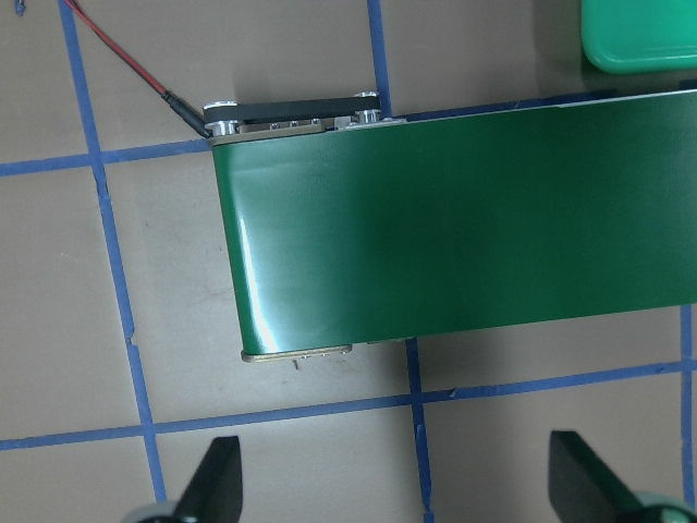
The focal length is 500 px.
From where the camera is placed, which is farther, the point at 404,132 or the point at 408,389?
the point at 408,389

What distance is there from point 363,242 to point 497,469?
26.0 cm

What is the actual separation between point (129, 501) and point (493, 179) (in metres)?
0.424

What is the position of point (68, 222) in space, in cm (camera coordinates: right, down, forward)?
(-23.6, -3.4, 41.9)

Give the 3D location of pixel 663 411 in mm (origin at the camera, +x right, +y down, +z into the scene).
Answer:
(280, 133, 452)

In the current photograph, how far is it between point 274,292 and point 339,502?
0.751 feet

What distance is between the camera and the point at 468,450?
456mm

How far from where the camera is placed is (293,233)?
0.351 m

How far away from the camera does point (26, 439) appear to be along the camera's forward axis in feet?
1.474

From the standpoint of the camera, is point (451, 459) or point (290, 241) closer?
point (290, 241)

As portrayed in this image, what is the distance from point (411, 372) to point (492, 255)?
14.2 centimetres

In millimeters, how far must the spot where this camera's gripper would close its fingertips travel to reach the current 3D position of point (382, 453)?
316

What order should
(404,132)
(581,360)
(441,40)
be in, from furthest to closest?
(581,360) → (441,40) → (404,132)

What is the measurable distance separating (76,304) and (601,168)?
1.403 ft

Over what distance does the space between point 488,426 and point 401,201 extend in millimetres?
233

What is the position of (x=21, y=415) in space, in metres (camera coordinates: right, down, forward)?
(-0.293, 0.135, 0.446)

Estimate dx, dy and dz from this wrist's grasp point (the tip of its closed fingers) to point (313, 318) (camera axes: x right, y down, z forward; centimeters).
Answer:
(-4.0, -1.8, 19.8)

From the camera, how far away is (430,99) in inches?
16.01

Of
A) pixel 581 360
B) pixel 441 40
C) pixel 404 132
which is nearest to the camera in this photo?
pixel 404 132

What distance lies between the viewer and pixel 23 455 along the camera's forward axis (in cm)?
45.2

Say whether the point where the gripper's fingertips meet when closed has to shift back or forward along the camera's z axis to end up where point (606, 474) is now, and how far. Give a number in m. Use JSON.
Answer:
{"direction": "back", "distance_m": 0.042}

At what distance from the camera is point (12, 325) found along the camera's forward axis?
433mm

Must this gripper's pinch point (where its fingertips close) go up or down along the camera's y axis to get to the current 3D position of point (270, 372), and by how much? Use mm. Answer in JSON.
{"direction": "down", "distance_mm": 37}

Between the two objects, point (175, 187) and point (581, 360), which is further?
point (581, 360)

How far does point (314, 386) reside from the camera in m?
0.444

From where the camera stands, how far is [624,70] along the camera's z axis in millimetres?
383

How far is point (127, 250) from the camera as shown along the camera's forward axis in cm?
42.4
